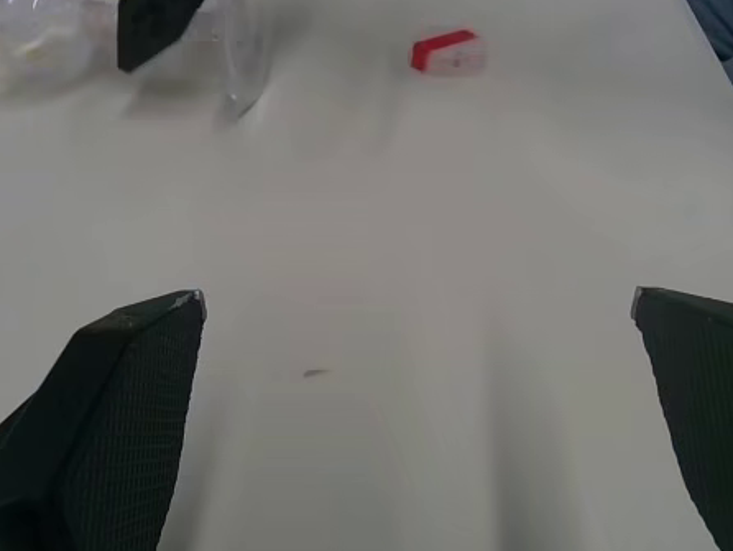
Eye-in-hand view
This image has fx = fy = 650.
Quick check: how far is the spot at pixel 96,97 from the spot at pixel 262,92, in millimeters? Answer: 80
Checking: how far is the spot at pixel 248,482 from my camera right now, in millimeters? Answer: 165
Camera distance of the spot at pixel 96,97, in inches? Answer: 12.2
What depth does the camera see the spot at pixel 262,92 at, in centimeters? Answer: 31.3
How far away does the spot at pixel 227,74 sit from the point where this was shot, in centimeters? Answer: 30.6
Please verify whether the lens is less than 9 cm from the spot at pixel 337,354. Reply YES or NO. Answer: NO
